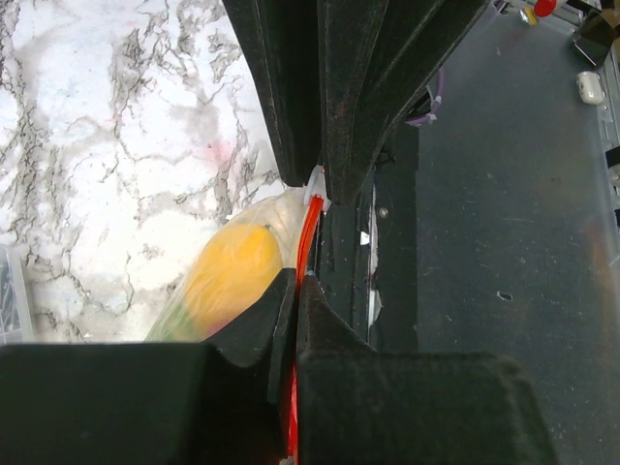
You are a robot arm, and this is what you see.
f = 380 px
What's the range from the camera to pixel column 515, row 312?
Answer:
approximately 489 mm
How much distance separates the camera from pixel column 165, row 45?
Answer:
approximately 420 mm
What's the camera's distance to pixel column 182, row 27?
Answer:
approximately 434 mm
